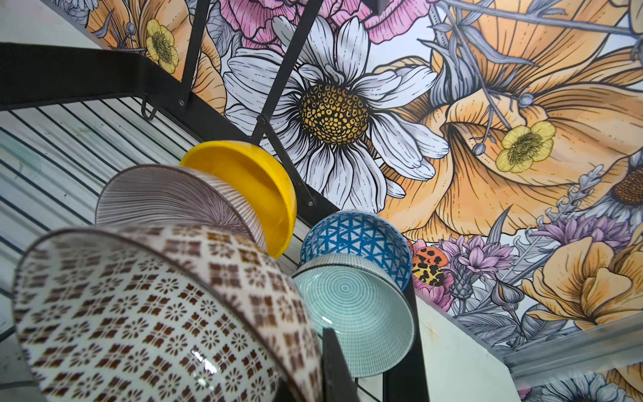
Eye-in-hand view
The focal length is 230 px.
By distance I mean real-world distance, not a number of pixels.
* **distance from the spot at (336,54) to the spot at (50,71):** 28.5 cm.
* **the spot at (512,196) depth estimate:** 32.0 cm.
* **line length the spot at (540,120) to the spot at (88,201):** 48.7 cm.
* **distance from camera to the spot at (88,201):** 19.5 cm.
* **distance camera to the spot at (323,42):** 29.2 cm.
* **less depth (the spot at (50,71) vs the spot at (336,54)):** The spot at (50,71).
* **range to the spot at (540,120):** 27.3 cm.
